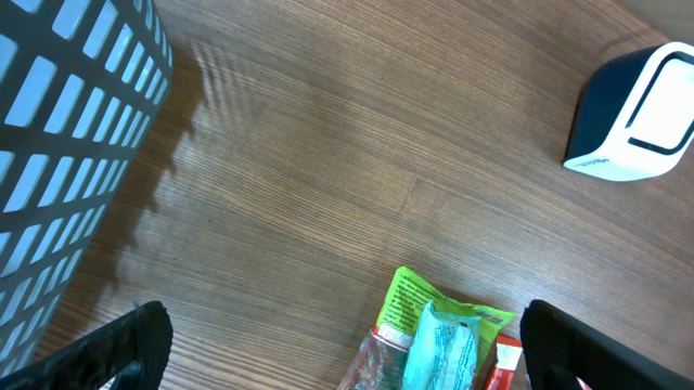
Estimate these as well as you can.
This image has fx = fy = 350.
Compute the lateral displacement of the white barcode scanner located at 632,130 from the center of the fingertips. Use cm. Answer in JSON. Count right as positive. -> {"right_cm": 26.3}
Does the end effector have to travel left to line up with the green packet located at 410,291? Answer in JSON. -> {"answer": false}
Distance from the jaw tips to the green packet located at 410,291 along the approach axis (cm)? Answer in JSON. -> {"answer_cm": 19.0}
